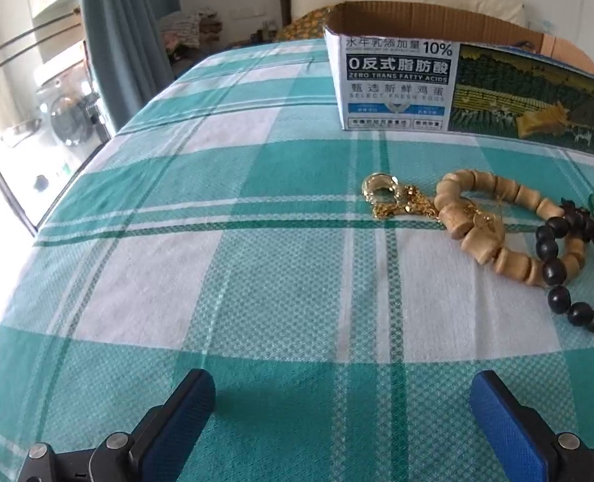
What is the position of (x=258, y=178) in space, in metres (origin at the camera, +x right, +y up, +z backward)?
(-0.026, 0.042, -0.212)

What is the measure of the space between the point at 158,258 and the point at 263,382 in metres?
0.098

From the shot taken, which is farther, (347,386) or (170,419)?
(347,386)

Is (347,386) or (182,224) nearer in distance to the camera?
(347,386)

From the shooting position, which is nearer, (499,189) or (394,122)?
(499,189)

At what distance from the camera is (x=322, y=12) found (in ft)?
5.508

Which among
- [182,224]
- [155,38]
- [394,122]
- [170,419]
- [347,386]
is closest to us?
[170,419]

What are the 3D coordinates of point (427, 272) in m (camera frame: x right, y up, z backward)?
(0.061, -0.014, -0.141)

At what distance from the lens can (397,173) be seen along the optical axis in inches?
7.81

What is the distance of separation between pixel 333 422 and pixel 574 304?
0.120m

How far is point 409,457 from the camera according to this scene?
0.086 metres

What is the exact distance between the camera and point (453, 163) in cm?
20.2

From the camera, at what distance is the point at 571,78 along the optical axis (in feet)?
0.539

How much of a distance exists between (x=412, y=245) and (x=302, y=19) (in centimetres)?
215.4

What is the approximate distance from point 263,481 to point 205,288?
0.092 metres

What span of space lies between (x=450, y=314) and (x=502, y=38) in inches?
15.88

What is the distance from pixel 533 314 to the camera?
0.115m

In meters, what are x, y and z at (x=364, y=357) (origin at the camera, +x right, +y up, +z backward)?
(0.026, -0.045, -0.117)

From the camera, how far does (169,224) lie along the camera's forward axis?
0.192 m

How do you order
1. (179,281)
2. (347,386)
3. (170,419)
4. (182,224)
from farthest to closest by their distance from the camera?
(182,224), (179,281), (347,386), (170,419)

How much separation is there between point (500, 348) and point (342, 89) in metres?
0.203

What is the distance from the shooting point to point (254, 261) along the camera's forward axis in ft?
0.525

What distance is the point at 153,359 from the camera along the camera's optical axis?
0.128 m
